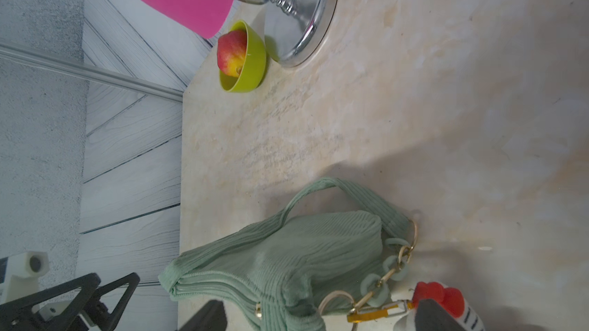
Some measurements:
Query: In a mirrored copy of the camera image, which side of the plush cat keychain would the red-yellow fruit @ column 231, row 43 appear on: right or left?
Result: right
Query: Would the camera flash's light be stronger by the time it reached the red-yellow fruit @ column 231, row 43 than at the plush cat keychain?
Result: no
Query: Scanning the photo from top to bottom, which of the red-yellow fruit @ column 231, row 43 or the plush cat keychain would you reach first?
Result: the red-yellow fruit
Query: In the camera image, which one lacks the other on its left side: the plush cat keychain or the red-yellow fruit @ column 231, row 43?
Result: the red-yellow fruit
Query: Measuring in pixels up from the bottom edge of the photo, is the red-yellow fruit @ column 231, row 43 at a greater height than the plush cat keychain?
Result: yes
